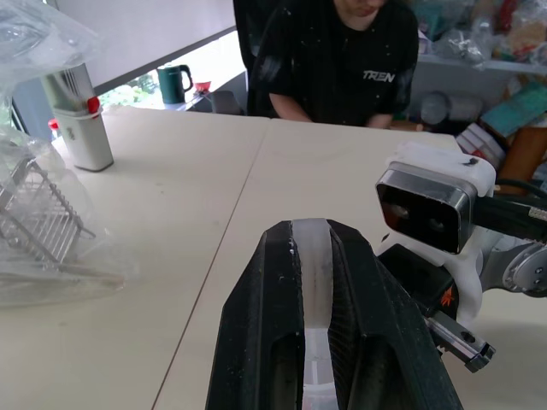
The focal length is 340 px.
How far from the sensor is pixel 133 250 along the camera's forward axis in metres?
0.401

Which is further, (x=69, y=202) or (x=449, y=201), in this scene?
(x=69, y=202)

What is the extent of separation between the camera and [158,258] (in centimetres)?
39.4

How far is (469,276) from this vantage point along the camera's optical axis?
0.596 feet

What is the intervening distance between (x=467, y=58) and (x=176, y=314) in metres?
1.470

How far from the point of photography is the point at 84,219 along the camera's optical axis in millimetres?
379

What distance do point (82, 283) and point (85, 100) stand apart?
0.272 meters

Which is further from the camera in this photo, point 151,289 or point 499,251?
point 151,289

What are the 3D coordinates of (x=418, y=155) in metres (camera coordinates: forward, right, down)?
(0.164, 0.071, -0.026)

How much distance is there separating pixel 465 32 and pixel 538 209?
1.547 m

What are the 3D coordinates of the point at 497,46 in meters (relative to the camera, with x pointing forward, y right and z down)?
(1.323, 0.897, -0.646)

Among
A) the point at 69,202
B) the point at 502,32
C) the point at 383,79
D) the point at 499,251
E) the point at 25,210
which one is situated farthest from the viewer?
the point at 502,32

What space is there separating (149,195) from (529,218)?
1.492 ft

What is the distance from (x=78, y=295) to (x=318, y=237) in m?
0.349

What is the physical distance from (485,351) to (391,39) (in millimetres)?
948

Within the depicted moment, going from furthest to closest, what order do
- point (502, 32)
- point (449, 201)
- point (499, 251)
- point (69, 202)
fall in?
point (502, 32), point (69, 202), point (499, 251), point (449, 201)

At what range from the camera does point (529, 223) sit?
0.448 feet

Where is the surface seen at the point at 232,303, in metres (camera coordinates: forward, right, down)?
(0.070, -0.008, 0.020)

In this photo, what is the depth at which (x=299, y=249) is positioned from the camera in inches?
3.29

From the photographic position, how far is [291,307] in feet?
0.210

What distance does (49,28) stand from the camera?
268mm

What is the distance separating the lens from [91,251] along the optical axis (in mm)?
384

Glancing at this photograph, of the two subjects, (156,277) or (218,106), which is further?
(218,106)
